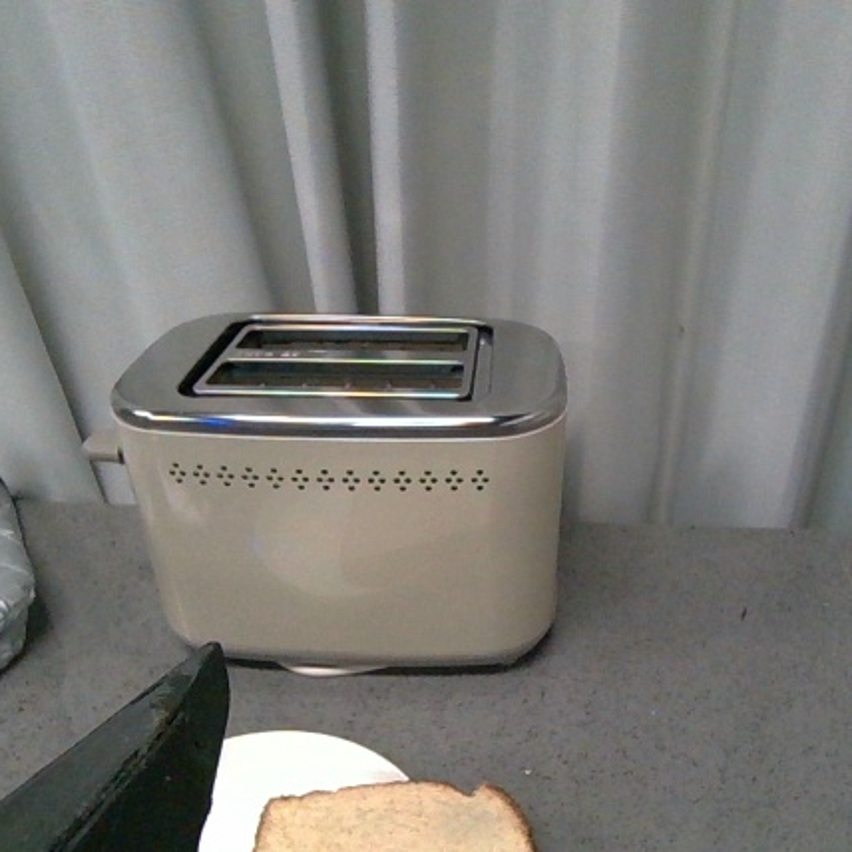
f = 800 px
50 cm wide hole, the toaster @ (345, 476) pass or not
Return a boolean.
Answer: True
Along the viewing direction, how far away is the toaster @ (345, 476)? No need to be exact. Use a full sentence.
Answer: Along the camera's viewing axis, the toaster @ (345, 476) is 41 cm out.
